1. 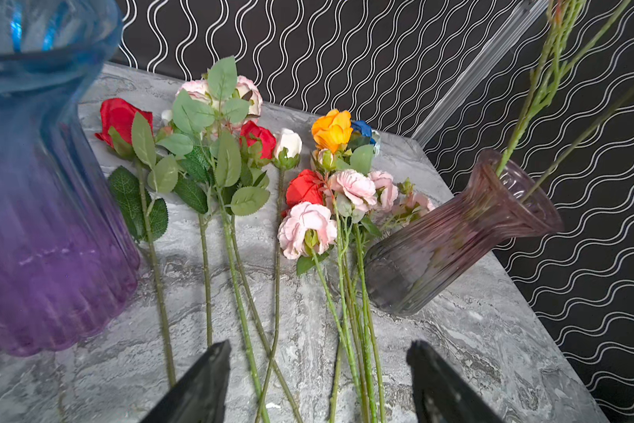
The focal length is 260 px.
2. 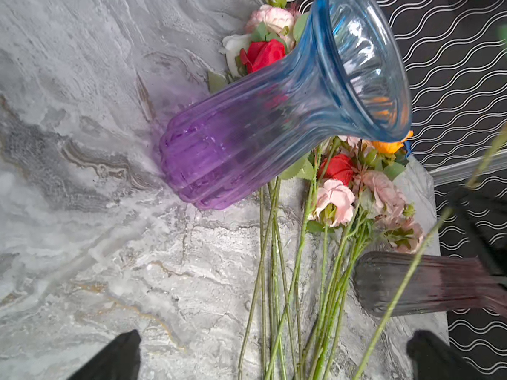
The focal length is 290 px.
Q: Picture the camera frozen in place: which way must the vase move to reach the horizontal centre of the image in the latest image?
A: Left.
